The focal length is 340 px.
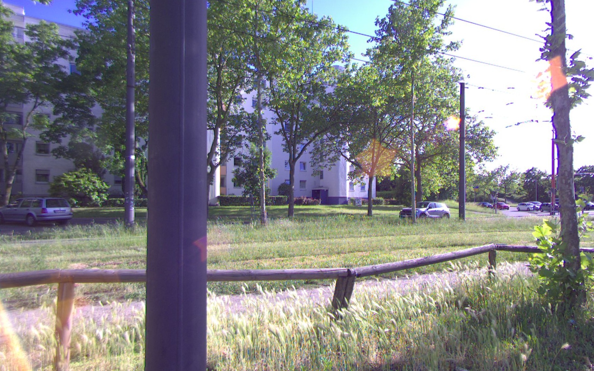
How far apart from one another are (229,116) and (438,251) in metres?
18.3

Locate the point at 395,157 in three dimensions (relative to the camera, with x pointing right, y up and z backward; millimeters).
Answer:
(11531, 3134, -39452)

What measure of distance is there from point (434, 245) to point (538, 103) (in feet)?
18.7

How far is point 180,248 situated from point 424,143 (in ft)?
92.1

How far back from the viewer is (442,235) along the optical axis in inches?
438

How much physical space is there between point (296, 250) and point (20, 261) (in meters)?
5.56

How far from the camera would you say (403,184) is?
4801cm

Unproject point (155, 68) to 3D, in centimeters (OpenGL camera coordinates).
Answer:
(-73, 59, -183)

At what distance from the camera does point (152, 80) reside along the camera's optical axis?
1.82m

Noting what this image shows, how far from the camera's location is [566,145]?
416 centimetres

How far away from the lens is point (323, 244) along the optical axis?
361 inches

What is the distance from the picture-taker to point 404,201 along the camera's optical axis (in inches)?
1918

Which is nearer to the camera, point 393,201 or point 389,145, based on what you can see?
point 389,145

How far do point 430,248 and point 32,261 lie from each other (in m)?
8.85

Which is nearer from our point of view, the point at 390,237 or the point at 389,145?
the point at 390,237

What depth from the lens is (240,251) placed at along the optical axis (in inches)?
328

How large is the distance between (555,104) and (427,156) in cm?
3380

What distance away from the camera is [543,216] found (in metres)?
4.07

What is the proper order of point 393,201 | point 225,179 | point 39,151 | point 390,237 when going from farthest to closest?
point 393,201, point 225,179, point 39,151, point 390,237

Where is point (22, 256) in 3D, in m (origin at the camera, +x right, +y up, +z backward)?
(-5.91, -1.48, -7.63)

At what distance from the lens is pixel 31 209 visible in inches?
704

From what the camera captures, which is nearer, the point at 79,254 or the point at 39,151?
the point at 79,254

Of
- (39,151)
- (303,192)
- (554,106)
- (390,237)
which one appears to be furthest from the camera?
(303,192)
